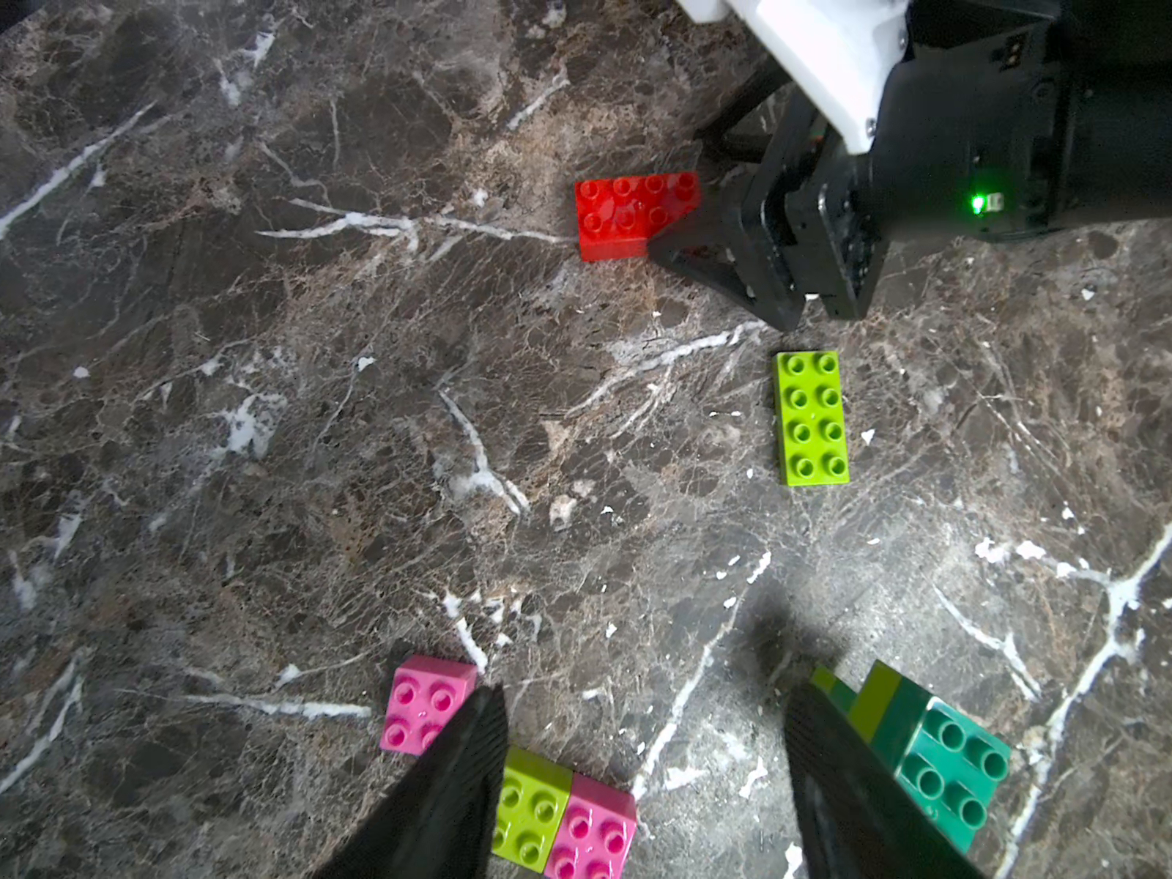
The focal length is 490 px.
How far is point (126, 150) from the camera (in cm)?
25.6
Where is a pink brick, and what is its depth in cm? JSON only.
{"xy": [425, 705], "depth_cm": 21.4}
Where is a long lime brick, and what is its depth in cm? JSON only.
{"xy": [811, 417], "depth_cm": 24.9}
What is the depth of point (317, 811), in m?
0.225
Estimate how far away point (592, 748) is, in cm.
23.4
